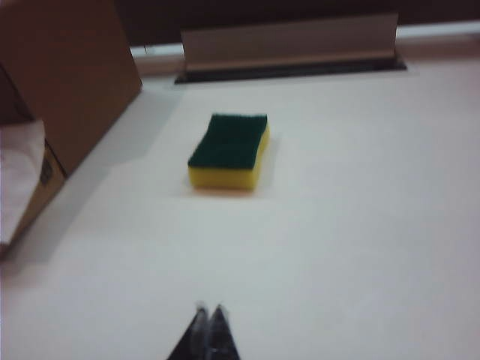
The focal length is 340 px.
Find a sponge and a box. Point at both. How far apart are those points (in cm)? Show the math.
Sponge: at (226, 160), depth ≈ 34.5 cm
Box: at (67, 63), depth ≈ 39.5 cm
Gap across the image ≈ 21.7 cm
Depth gap = 39.5 - 34.5 = 5.0 cm
Distance = √(gap across the image² + depth gap²) = √(21.7² + 5.0²) = 22.3 cm
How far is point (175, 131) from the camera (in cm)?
45.8
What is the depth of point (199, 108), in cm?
50.3
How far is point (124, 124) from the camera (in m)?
0.488
